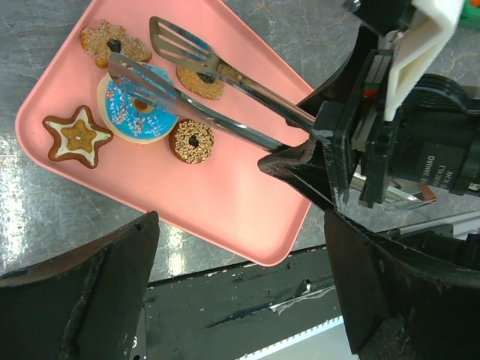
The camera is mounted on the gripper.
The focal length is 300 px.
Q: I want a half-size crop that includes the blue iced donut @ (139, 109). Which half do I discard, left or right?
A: right
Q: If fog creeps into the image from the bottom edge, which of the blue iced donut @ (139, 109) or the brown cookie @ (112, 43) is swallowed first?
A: the blue iced donut
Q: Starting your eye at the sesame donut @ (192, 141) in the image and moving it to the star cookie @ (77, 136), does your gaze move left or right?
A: left
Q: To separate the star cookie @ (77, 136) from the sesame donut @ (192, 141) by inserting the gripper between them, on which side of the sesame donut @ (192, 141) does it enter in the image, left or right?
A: left
